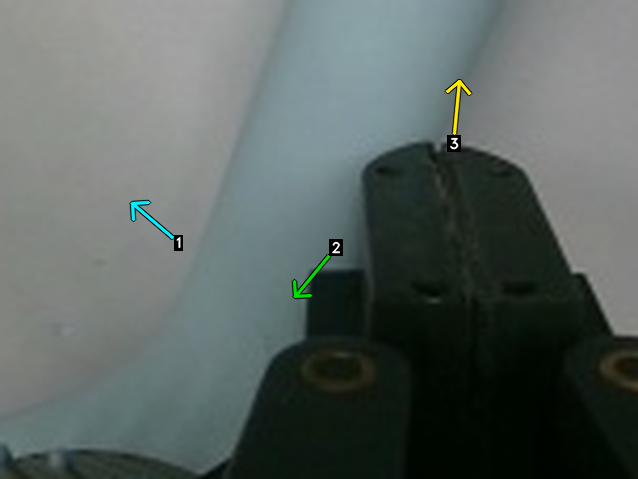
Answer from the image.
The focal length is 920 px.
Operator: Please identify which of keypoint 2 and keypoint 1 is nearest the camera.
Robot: keypoint 2
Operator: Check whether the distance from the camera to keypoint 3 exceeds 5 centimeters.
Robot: yes
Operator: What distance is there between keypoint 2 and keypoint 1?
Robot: approximately 3 centimeters
